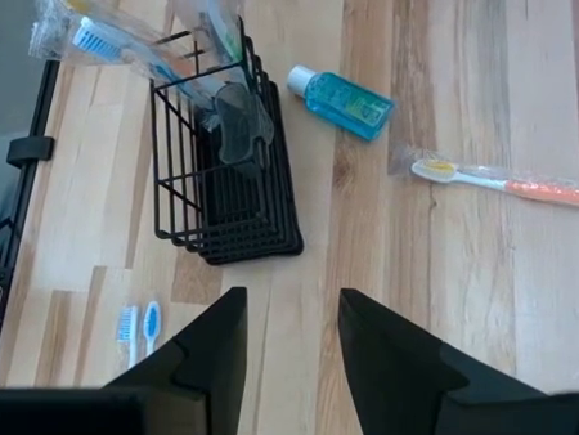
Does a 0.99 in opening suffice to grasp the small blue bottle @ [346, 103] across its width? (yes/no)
No
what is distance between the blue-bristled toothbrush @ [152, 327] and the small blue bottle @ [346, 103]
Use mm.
It comes to 246 mm.
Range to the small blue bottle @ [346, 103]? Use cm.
Its depth is about 33.6 cm.
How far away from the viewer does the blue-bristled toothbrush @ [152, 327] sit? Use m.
Somewhere near 0.353 m.
